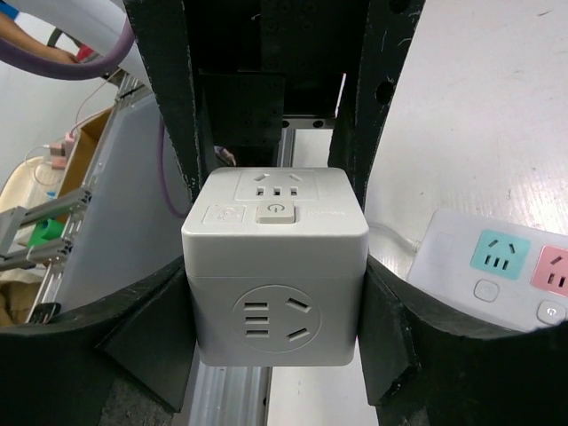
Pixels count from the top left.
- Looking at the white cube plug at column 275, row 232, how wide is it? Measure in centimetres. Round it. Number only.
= 6
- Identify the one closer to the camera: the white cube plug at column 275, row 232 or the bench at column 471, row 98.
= white cube plug
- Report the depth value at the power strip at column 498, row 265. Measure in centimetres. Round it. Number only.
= 27
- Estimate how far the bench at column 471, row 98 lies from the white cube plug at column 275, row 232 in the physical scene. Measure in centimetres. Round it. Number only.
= 36
